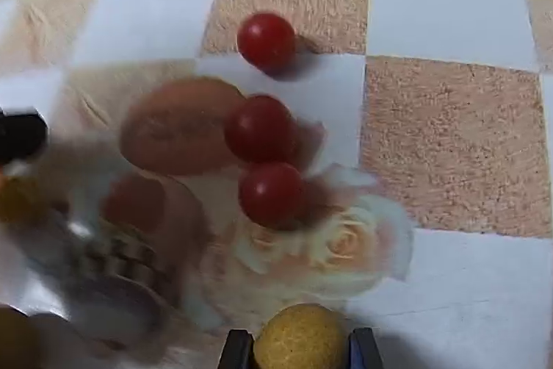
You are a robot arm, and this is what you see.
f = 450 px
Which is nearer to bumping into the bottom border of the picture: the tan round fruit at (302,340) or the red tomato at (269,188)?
the tan round fruit
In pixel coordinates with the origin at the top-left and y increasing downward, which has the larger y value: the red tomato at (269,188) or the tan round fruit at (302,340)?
the tan round fruit
